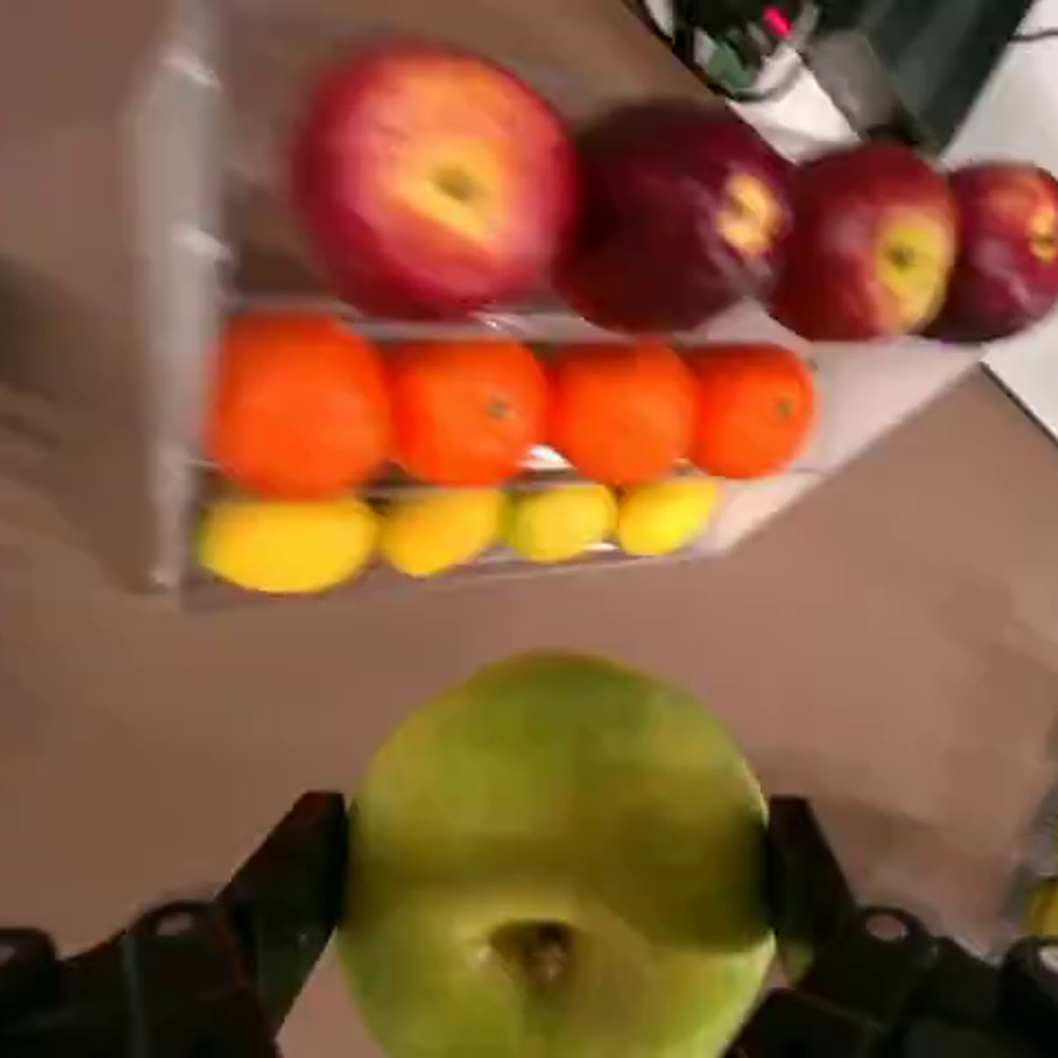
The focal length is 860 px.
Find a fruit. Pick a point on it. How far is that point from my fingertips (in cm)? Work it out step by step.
Where the fingertips would meet: at (560, 818), depth ≈ 15.6 cm
Fruit: at (554, 865), depth ≈ 12.6 cm
Ahead = object depth - fingertip depth = 12.6 - 15.6 = -3.0 cm
Right of the fingertips ≈ 0.1 cm
Down from the fingertips ≈ -0.3 cm
Straight-line distance = √(ahead² + right² + down²) = √((-3.0)² + 0.1² + (-0.3)²) = 3.0 cm
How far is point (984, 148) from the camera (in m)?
0.68
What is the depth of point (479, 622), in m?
0.56
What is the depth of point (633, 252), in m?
0.26
